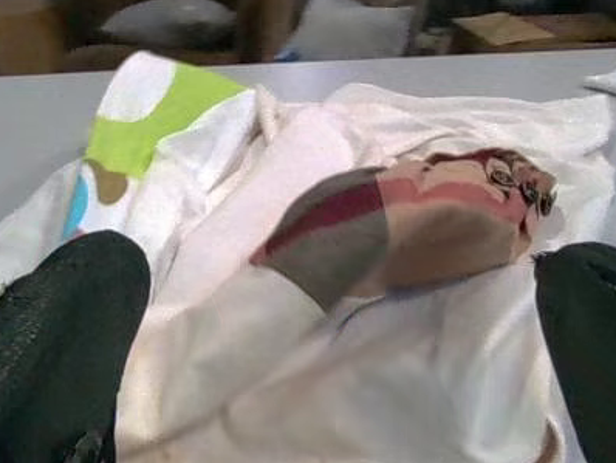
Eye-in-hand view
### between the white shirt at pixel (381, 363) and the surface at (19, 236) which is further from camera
The surface at (19, 236)

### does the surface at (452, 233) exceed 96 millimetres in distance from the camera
Yep

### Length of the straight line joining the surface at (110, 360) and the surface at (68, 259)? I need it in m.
~0.015 metres

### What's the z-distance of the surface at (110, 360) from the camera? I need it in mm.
~85 millimetres

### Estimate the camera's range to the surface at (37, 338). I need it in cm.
~6.7 centimetres

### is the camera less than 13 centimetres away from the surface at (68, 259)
Yep

